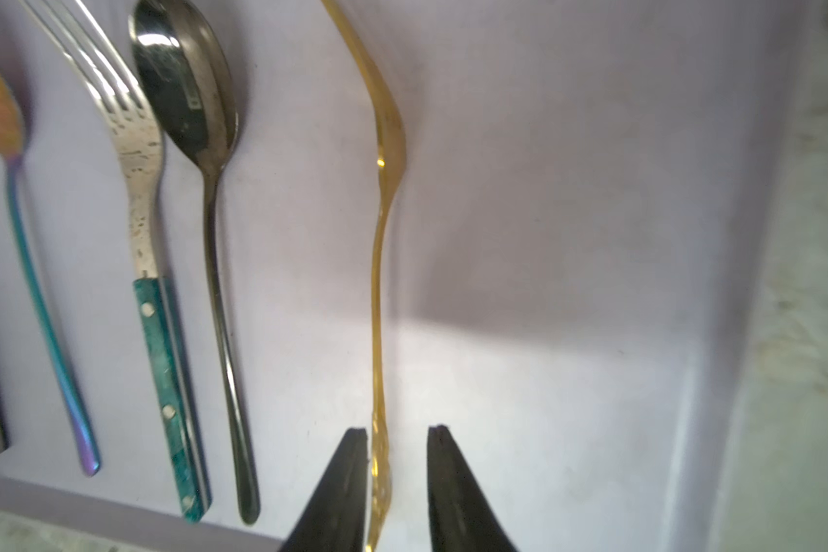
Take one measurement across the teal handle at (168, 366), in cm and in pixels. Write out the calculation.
Real size ≈ 11.3 cm
Edges: (150, 278), (200, 518)
Size in the image = √((200 − 150)² + (518 − 278)²) = 245 px
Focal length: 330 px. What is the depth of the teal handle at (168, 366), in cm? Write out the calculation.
Depth = focal length × real size ÷ size in the image = 330 × 11.3 ÷ 245 = 15.2 cm
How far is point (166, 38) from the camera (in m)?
0.109
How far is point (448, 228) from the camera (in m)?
0.121
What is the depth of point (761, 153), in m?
0.100
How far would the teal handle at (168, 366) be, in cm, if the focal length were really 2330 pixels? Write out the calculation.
Depth = focal length × real size ÷ size in the image = 2330 × 11.3 ÷ 245 = 107.5 cm
